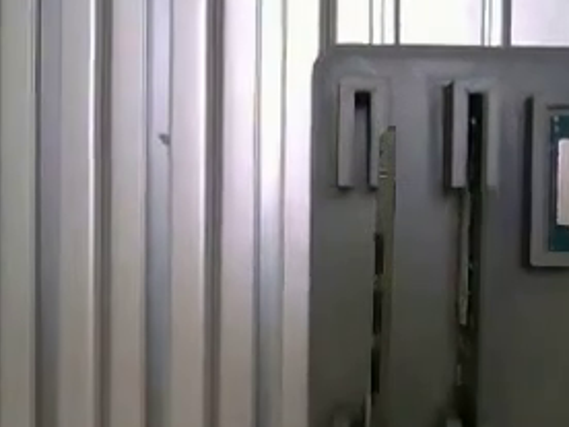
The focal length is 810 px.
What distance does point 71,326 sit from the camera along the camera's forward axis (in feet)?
0.954

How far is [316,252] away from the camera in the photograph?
0.284 m

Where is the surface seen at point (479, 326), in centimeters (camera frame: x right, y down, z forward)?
(6.7, 3.9, 27.4)

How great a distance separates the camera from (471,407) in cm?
26.7

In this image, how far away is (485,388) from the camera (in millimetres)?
279

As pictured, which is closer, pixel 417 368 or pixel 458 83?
pixel 458 83

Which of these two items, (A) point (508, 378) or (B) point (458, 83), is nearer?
(B) point (458, 83)

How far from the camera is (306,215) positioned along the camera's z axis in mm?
287

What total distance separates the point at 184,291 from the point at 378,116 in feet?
0.303

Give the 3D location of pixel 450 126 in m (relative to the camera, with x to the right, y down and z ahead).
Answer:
(0.057, -0.029, 0.276)

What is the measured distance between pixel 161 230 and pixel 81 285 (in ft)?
0.114

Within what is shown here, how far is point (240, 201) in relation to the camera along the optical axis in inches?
11.38

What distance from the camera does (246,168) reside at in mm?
289

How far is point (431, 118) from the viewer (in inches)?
11.04

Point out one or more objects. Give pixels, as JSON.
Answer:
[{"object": "ram", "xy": [382, 289]}]

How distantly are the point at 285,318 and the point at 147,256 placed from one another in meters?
0.054

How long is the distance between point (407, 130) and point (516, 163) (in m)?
0.039
